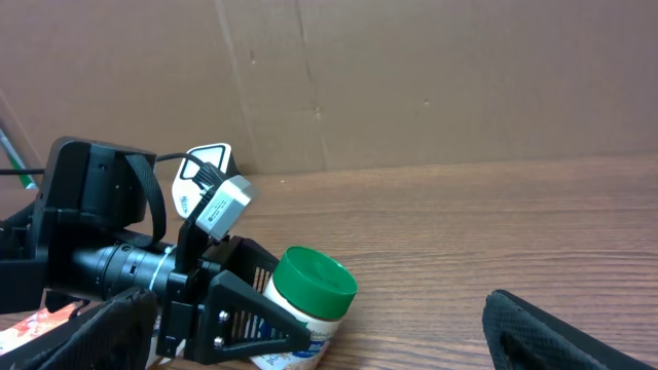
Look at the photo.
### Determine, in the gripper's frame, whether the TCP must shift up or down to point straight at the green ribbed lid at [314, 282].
down

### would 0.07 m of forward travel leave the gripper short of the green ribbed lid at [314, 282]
yes

